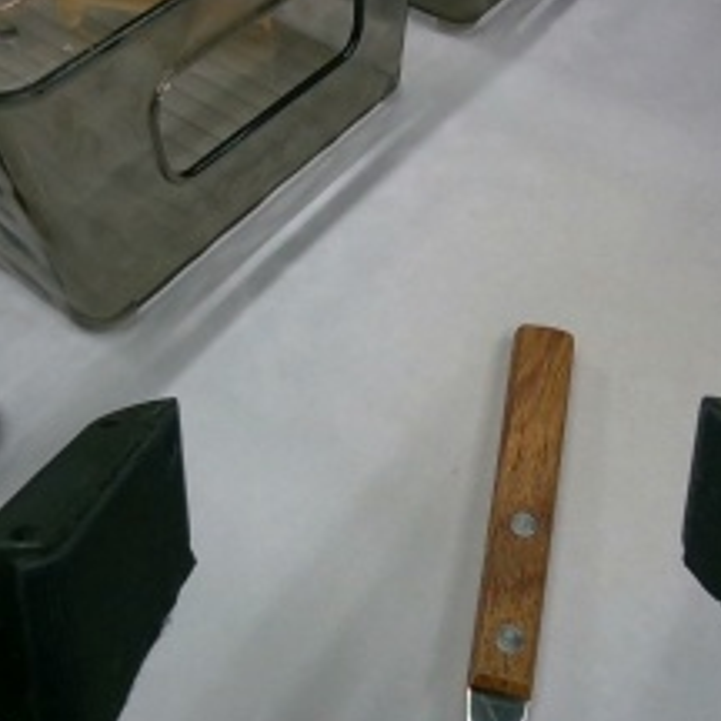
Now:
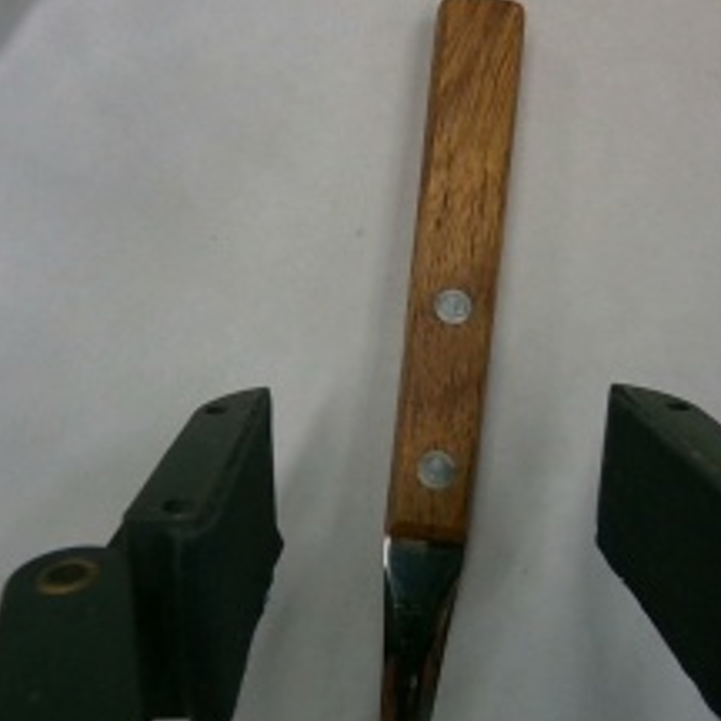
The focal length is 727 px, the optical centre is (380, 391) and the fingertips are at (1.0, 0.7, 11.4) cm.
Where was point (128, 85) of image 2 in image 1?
[304, 359]
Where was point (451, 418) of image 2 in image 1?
[520, 602]
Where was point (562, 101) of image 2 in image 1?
[599, 398]
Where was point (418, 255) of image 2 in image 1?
[499, 488]
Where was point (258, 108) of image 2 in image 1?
[390, 382]
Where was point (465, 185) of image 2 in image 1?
[533, 444]
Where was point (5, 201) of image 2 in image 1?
[211, 425]
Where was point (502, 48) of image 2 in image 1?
[559, 359]
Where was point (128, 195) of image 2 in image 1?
[296, 429]
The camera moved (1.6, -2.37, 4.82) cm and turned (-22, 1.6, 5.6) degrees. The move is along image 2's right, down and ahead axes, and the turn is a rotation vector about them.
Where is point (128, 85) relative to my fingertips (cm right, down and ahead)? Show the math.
Same point in image 1: (304, 359)
Lens distortion: small
Corrected for the turn = (304, 359) rotated by (22, -1.6, -5.6) degrees = (257, 69)
Disparity in x = 257 − 128 = 129 px
Pixels from centre = 257 − 380 = -123 px
Depth = (focal length × move right − pixels from centre × move ahead) / disparity = (727 × 1.6 − (-123) × 4.82) / 129 = (1163.2 − (-592.86)) / 129 = 1756.06 / 129 = 13.6 cm
Right of the camera = (x − centre x) × depth / focal length = (128 − 380) × 13.6 / 727 = -4.7 cm
Down from the camera = (y − centre y) × depth / focal length = (85 − 391) × 13.6 / 727 = -5.7 cm
Offset = (right, down, depth) − fingertips = (-4.7, -5.7, 13.6) − (1.0, 0.7, 11.4) = (-5.7, -6.4, 2.2) cm
Between the fingers? no
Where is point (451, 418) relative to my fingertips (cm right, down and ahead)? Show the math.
Same point in image 1: (520, 602)
Lens distortion: small
Corrected for the turn = (520, 602) rotated by (22, -1.6, -5.6) degrees = (501, 304)
Disparity in y = 304 − 418 = -114 px
Pixels from centre = 304 − 391 = -87 px
Depth = (focal length × move down − pixels from centre × move ahead) / disparity = (727 × (-2.37) − (-87) × 4.82) / (-114) = (-1722.99 − (-419.34)) / (-114) = -1303.65 / (-114) = 11.4 cm
Right of the camera = (x − centre x) × depth / focal length = (451 − 380) × 11.4 / 727 = 1.1 cm
Down from the camera = (y − centre y) × depth / focal length = (418 − 391) × 11.4 / 727 = 0.4 cm
Offset = (right, down, depth) − fingertips = (1.1, 0.4, 11.4) − (1.0, 0.7, 11.4) = (0.1, -0.3, 0.0) cm
Between the fingers? yes
